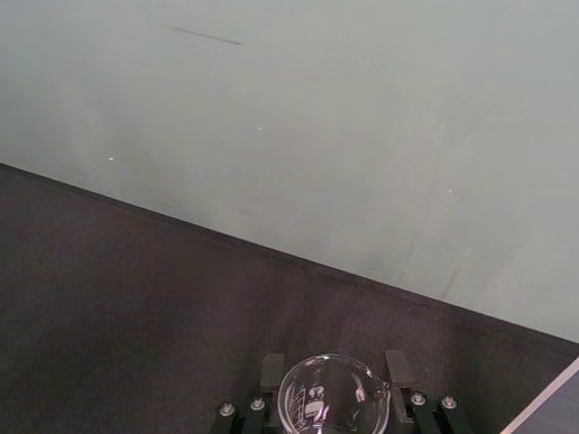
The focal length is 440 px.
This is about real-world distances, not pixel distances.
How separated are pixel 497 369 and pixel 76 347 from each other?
0.745 feet

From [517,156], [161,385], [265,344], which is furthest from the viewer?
[517,156]

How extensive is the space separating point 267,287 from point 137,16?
1.706ft

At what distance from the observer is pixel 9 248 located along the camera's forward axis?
272 millimetres

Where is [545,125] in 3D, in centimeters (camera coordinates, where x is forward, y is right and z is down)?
(54.0, 32.6, -11.7)

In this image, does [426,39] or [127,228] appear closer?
[127,228]

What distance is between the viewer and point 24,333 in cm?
23.2

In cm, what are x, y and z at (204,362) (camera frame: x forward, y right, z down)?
(23.1, -4.4, 7.6)

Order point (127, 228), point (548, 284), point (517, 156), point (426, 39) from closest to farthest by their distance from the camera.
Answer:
point (127, 228) < point (426, 39) < point (517, 156) < point (548, 284)

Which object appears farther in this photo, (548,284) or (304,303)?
(548,284)

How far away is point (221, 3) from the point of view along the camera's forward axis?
0.58 meters

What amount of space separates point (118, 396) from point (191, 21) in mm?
530

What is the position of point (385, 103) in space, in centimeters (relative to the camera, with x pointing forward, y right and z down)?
(59.6, 13.1, -15.4)

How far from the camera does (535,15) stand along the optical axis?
1.532 ft

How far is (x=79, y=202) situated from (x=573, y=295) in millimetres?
754

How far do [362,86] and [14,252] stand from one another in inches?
18.04

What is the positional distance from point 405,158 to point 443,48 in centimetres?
16.9

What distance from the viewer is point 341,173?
69.7cm

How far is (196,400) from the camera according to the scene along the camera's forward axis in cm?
21.7

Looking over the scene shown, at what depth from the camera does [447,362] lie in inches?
9.57

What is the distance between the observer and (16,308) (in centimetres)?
24.2

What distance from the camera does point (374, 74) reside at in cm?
57.4

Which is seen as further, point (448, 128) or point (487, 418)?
point (448, 128)
